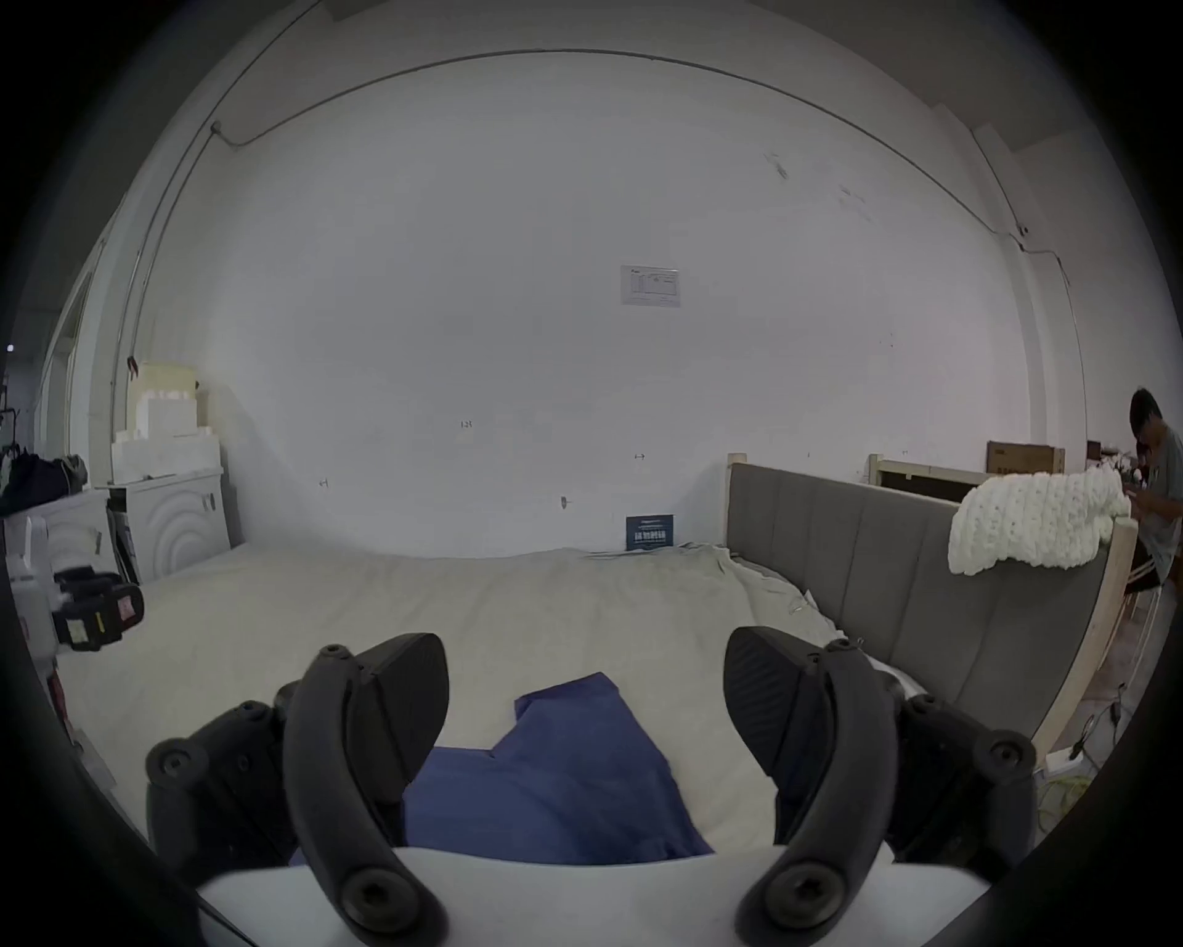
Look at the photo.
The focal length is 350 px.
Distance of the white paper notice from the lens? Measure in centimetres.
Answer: 115.9 centimetres
